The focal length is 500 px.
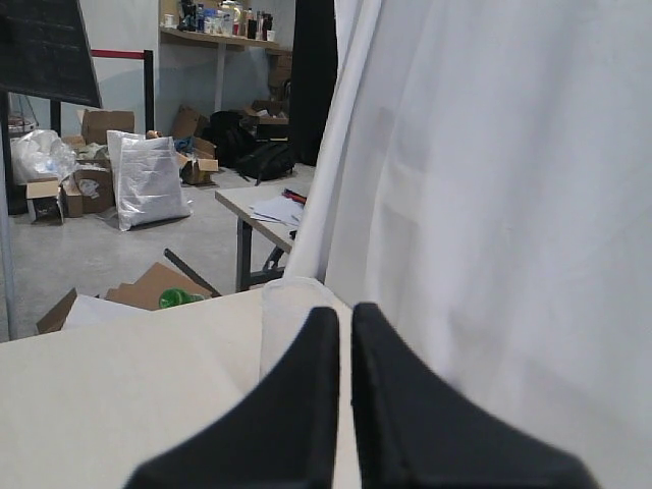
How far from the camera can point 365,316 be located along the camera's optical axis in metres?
0.108

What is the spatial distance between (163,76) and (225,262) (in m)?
2.384

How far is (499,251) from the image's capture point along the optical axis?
66.3 cm

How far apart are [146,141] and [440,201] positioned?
271.4 centimetres

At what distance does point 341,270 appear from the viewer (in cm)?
91.7

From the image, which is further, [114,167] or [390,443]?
[114,167]

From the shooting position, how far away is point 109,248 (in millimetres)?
2801

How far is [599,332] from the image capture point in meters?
0.574

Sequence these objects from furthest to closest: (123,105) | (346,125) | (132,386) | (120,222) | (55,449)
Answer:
(123,105)
(120,222)
(346,125)
(132,386)
(55,449)

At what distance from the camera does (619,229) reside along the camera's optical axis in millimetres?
544

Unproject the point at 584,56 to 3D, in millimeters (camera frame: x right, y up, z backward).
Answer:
(282, 184, -553)

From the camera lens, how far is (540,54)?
0.591 metres

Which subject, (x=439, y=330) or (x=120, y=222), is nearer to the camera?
(x=439, y=330)

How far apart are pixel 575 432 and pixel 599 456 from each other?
0.113ft

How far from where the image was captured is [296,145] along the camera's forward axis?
1419mm

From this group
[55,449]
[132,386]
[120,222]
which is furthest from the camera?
[120,222]

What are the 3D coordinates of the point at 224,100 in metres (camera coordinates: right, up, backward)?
(-0.976, 1.204, -4.872)

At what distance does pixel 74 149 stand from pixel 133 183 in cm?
71.0

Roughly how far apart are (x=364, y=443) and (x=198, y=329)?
0.742m

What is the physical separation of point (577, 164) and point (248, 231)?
98.9cm

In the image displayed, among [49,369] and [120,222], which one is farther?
[120,222]

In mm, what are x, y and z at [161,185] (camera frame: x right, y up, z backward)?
(-1028, 243, -3157)

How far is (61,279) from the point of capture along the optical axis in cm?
242.4
